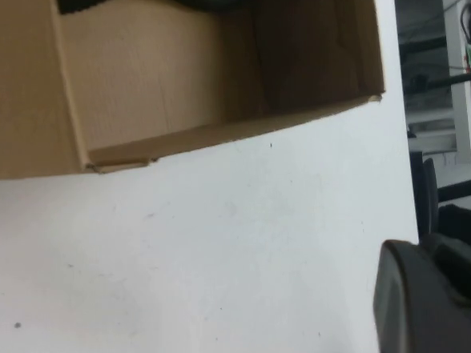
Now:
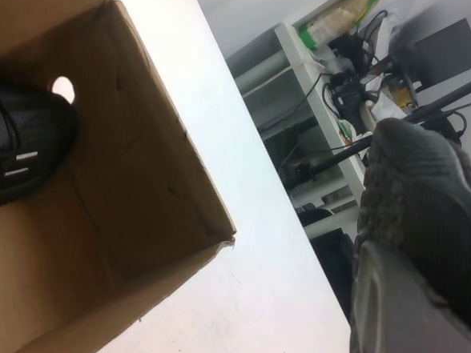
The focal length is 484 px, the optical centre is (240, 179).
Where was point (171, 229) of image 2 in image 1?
[327, 75]
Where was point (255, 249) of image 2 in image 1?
[364, 131]
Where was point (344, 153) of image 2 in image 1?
[461, 76]
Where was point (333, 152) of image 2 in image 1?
[451, 73]
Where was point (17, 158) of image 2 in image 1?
out of view
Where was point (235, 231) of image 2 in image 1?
[384, 91]
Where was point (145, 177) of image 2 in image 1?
[320, 23]
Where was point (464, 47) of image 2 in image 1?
out of view
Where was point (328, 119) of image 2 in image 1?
[458, 40]
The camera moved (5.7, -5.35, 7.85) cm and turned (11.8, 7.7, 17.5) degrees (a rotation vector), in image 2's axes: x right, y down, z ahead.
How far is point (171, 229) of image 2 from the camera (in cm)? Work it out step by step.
Same point in image 1: (327, 75)
Lens distortion: small
Corrected for the turn = (327, 75) rotated by (-11.8, -7.7, -17.5) degrees = (241, 165)
Disparity in x = 241 - 171 = 70 px
Pixels from centre = 241 - 240 = 1 px
Depth = (focal length · move right - pixels from centre · move ahead) / disparity = (484 · 5.7 - 1 · 7.85) / 70 = (2758.8 - 7.85) / 70 = 2750.95 / 70 = 39.3 cm
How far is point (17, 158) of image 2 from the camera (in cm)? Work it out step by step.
Same point in image 1: out of view, so can't triangulate
Depth by eye ≈ 32.5 cm
